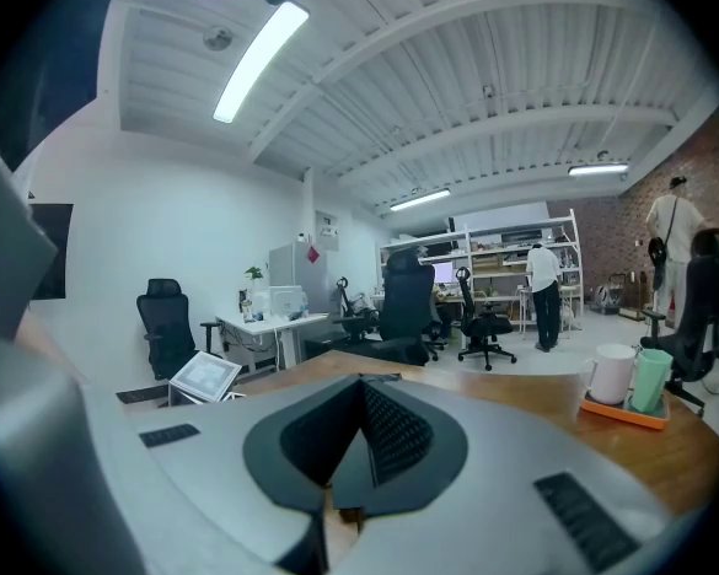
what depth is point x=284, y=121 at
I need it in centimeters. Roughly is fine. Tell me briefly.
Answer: In camera coordinates, point x=284, y=121 has a depth of 143 centimeters.
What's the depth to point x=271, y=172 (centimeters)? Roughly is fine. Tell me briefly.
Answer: Seen from the camera, point x=271, y=172 lies at a depth of 229 centimeters.
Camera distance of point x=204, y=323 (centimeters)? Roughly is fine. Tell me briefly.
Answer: The distance from the camera to point x=204, y=323 is 139 centimeters.
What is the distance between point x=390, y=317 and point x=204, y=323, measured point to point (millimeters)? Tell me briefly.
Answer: The direct distance between point x=390, y=317 and point x=204, y=323 works out to 1635 millimeters.
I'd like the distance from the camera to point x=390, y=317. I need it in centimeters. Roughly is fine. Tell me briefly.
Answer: Relative to the camera, point x=390, y=317 sits at a depth of 127 centimeters.
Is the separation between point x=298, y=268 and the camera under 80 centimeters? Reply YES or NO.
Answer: NO
